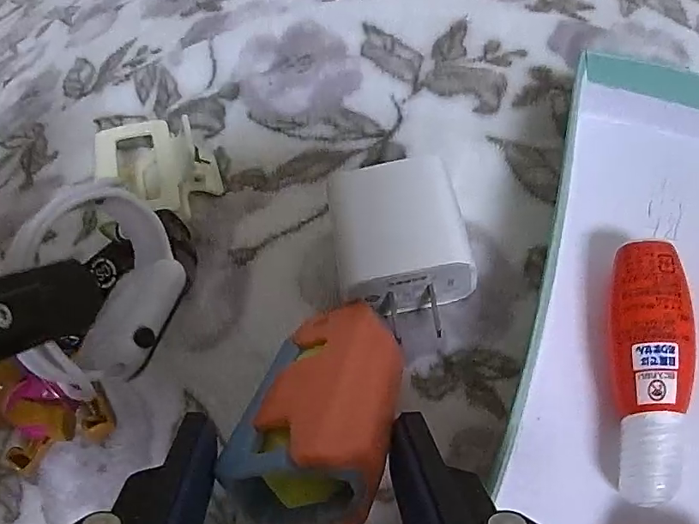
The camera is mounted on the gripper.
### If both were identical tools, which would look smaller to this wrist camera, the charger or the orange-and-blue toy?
The charger

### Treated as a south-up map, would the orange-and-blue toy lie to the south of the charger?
No

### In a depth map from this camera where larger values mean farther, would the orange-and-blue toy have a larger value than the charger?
No

